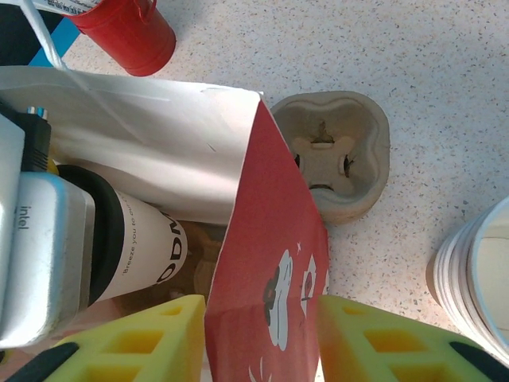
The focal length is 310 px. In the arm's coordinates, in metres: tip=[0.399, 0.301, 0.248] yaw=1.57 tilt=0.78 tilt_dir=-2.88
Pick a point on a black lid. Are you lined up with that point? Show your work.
Black lid: at (108, 223)
Where the gripper would land if lowered vertically: (263, 309)
Offset right in the picture ≈ -0.094 m
Offset up in the picture ≈ 0.040 m
Picture right, in the arm's axes = (cos(yaw), sin(yaw)) = (cos(1.57), sin(1.57)) = (0.001, 1.000)
Picture up, in the arm's axes = (-sin(yaw), cos(yaw)) = (-1.000, 0.001)
Move = offset right · picture right + offset up · picture up = -0.094 · (0.001, 1.000) + 0.040 · (-1.000, 0.001) = (-0.040, -0.094) m
New position = tip + move = (0.399, 0.301) + (-0.040, -0.094) = (0.359, 0.207) m
Distance to move = √((-0.040)² + (-0.094)²) = 0.102 m
Lined up (within 0.02 m)? 0.102 ≥ 0.02, so no
